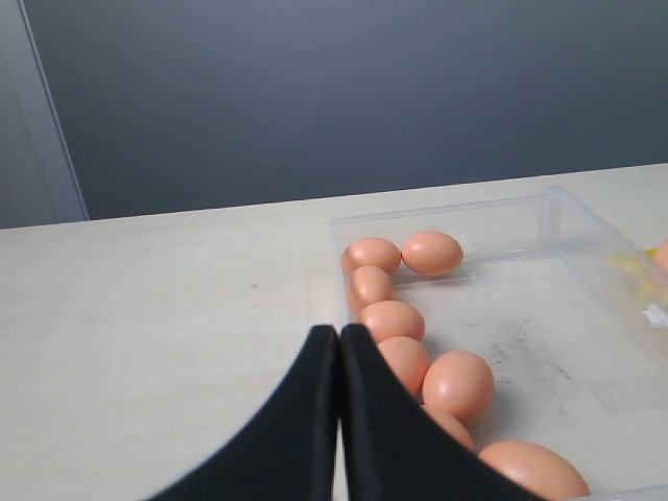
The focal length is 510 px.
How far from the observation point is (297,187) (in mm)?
971

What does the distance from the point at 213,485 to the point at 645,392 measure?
15.59 inches

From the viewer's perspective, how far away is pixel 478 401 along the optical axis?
12.71 inches

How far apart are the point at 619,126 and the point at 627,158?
7.5 centimetres

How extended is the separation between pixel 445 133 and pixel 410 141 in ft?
0.215

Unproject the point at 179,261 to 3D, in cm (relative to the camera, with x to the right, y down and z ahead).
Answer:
(-16.8, 3.8, 56.7)

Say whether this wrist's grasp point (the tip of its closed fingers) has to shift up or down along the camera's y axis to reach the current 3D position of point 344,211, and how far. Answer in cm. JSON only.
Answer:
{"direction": "up", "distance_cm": 5.2}

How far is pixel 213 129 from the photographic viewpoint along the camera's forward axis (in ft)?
2.948

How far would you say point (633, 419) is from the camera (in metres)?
0.347

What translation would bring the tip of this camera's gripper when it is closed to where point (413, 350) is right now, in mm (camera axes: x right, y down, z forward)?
(55, 53, 236)

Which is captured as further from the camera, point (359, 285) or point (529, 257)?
point (529, 257)

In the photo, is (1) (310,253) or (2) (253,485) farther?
(1) (310,253)

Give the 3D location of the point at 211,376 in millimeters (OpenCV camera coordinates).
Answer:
(-95, 117, 406)

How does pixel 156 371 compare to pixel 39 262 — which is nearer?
pixel 156 371

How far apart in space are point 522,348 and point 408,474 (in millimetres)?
380

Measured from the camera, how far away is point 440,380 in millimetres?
327

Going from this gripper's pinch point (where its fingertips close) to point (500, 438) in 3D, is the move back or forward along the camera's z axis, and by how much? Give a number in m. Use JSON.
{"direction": "forward", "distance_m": 0.218}

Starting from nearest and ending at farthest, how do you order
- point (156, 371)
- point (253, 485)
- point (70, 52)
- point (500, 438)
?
point (253, 485), point (500, 438), point (156, 371), point (70, 52)

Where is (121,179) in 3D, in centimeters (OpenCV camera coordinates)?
(-37.5, -8.6, 92.1)

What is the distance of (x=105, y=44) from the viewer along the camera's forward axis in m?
0.816

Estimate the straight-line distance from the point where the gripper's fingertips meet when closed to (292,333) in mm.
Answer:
335

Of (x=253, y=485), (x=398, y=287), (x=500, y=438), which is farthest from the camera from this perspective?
(x=398, y=287)

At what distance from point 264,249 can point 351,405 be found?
0.497 m

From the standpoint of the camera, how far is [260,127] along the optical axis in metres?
0.908

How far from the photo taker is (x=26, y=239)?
63.0 centimetres

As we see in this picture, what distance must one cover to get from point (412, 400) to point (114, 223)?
2.107 feet

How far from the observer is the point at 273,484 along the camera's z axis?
0.199 feet
